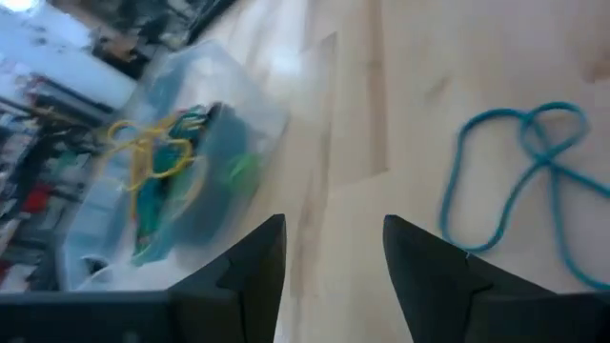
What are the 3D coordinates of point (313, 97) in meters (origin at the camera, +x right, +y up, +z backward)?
(0.004, 0.063, -0.254)

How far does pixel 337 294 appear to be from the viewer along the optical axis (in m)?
0.16

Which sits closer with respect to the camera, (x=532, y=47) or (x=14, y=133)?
(x=532, y=47)

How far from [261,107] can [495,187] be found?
22.9 cm

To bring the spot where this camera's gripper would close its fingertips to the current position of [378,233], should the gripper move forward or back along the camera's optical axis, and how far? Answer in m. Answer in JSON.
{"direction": "forward", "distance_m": 0.049}

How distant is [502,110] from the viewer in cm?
14.1

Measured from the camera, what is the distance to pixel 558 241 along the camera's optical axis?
0.356ft

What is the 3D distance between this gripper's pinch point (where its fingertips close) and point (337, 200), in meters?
0.08

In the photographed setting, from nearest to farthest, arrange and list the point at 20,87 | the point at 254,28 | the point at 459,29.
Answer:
the point at 459,29, the point at 254,28, the point at 20,87

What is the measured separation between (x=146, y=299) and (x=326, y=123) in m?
0.20

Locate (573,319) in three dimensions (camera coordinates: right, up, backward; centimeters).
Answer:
(3.4, -1.8, -3.9)

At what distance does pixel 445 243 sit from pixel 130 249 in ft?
1.31

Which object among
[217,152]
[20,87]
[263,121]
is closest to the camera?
[217,152]

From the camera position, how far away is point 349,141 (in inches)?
7.97

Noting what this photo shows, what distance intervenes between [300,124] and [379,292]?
0.485ft

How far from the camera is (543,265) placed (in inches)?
4.26

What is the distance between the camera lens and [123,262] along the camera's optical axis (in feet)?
1.22

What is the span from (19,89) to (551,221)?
12.321 feet

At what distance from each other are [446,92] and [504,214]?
7.6 centimetres

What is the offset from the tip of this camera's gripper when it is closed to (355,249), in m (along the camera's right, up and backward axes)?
(0.015, -0.021, -0.054)

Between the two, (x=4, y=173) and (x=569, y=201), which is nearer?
(x=569, y=201)

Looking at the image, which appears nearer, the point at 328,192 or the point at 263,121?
the point at 328,192

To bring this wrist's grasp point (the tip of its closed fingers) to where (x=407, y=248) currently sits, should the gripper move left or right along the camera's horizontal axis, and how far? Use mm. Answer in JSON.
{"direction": "right", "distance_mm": 18}

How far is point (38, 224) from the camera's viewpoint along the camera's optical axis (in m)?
2.51

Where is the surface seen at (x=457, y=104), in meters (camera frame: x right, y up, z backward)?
(0.078, 0.037, -0.160)

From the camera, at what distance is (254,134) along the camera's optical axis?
29.2 cm

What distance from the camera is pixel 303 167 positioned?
22.3cm
